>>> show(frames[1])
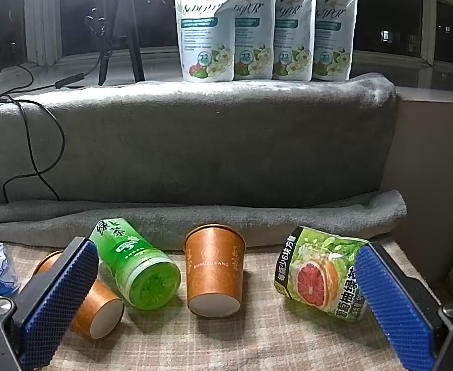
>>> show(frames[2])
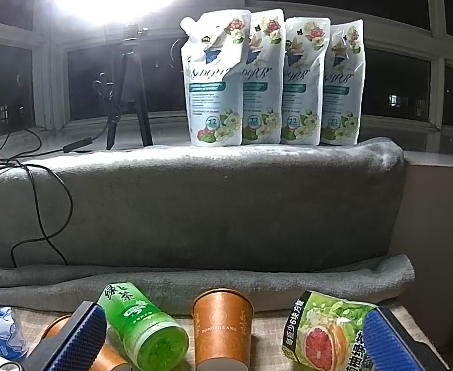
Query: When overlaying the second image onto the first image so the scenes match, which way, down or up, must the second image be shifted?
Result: Up
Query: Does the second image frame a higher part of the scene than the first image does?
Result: Yes
